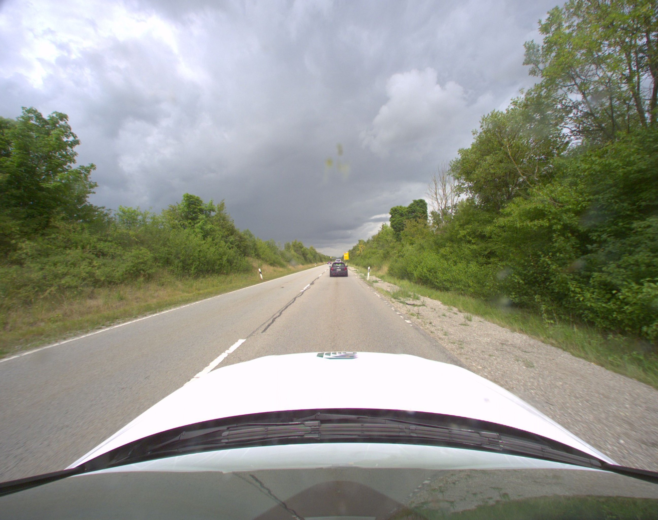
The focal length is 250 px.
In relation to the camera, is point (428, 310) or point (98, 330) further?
point (428, 310)

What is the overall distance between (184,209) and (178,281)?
29.9 feet

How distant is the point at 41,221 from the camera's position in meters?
11.3

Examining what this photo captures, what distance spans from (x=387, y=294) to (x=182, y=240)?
45.6 ft

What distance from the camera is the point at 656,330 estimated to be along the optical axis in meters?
3.69

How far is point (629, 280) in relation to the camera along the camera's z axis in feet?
14.4

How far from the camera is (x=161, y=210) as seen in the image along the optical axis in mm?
22252

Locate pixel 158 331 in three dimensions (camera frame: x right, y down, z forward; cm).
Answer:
(-392, 161, 550)

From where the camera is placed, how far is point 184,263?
1648 cm

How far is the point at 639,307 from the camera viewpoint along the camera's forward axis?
4288 mm

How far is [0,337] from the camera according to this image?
5.44 meters

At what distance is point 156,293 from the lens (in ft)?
40.7

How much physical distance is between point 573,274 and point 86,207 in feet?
75.2

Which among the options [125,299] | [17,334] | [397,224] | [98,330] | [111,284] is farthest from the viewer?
[397,224]

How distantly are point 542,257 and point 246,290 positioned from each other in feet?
41.1

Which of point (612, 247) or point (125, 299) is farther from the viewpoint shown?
point (125, 299)

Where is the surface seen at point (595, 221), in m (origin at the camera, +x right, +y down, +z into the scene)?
(5.86, -0.82, 5.50)

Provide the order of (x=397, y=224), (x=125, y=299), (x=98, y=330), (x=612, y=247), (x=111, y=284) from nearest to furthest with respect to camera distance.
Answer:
1. (x=612, y=247)
2. (x=98, y=330)
3. (x=125, y=299)
4. (x=111, y=284)
5. (x=397, y=224)

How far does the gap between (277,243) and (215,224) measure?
29.4 metres

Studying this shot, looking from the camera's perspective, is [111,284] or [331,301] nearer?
[331,301]

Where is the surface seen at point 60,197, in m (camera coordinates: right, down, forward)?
(-13.99, -3.09, 12.62)

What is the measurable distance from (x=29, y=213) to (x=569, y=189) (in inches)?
807

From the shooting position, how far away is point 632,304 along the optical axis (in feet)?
14.5
